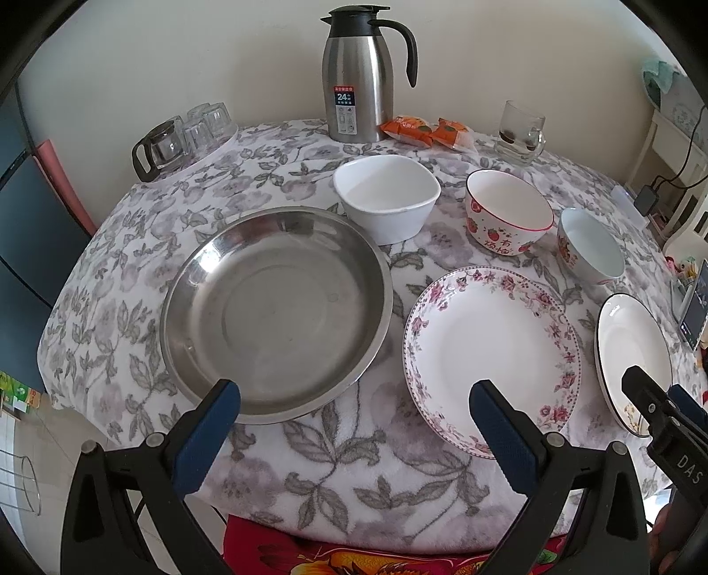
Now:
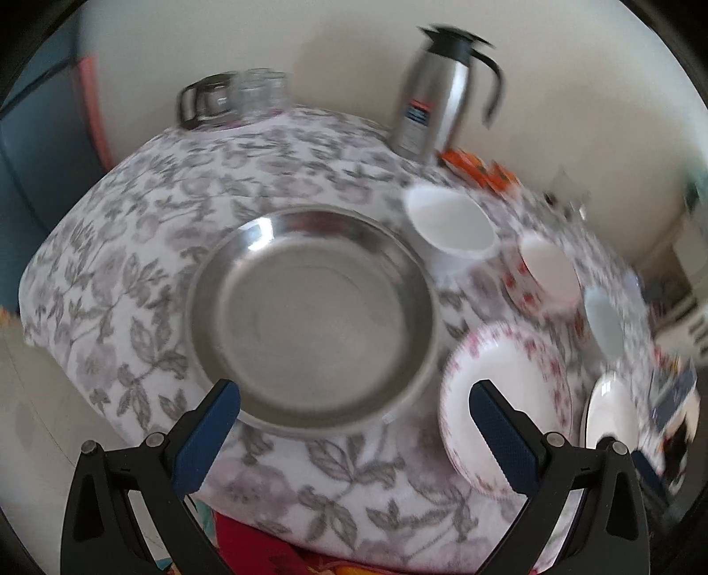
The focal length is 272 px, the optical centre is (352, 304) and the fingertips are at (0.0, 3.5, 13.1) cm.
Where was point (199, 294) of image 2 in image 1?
[172, 318]
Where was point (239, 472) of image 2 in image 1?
[230, 468]
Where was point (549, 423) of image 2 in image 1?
[552, 363]
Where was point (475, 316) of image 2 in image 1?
[440, 269]
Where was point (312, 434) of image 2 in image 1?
[284, 417]
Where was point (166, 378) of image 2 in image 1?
[162, 398]
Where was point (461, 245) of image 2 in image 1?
[402, 204]
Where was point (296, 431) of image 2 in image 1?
[270, 417]
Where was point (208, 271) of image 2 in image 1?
[176, 297]
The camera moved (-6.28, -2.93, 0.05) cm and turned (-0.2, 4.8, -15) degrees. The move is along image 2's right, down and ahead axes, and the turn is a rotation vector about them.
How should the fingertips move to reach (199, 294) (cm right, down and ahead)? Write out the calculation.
In image 1: (172, 318)
Lens distortion: too large to triangulate
Depth ≈ 22.2 cm
Right of the camera ≈ -14.1 cm
Down from the camera ≈ -0.9 cm
From the fingertips = (right, down, depth) - fingertips = (-14.1, -0.9, 22.2) - (0.0, 3.5, 13.1) = (-14.1, -4.4, 9.1) cm
Is that point where the fingertips would close? no
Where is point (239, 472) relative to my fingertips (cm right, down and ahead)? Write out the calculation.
In image 1: (230, 468)
Lens distortion: too large to triangulate
Depth ≈ 17.6 cm
Right of the camera ≈ -9.2 cm
Down from the camera ≈ 13.7 cm
From the fingertips = (right, down, depth) - fingertips = (-9.2, 13.7, 17.6) - (0.0, 3.5, 13.1) = (-9.2, 10.2, 4.5) cm
Is that point where the fingertips would close? no
